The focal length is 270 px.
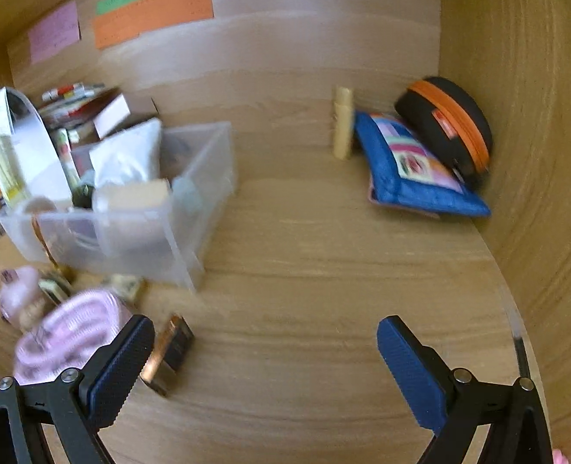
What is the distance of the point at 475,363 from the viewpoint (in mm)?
139

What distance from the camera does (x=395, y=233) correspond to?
0.800 ft

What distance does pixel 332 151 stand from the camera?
37.0 cm

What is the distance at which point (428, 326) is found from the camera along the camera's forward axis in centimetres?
16.7

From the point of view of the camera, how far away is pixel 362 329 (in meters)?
0.169

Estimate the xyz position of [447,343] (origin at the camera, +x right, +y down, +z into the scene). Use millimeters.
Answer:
(119, 77, 155)

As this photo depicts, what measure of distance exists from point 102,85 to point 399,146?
441mm

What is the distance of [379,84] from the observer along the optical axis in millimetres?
327

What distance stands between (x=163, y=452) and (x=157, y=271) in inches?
5.25

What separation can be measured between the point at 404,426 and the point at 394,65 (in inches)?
15.99

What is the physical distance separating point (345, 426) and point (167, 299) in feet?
0.510

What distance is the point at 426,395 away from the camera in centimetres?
6.2

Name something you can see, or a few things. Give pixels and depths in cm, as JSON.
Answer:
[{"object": "cream stick", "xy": [343, 123], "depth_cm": 32.2}, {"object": "black-and-orange round case", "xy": [446, 125], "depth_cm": 20.9}, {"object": "copper-and-black block", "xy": [169, 355], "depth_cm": 13.5}, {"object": "blue pouch", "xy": [412, 169], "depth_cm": 22.3}, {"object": "pink lanyard", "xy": [70, 333], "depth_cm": 13.5}]

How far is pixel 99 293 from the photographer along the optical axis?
156 millimetres

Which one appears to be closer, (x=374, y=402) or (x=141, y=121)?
(x=374, y=402)

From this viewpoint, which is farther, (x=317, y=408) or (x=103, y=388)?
(x=317, y=408)

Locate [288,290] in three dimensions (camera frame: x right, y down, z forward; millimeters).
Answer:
(3, 44, 197)

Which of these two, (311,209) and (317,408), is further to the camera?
(311,209)
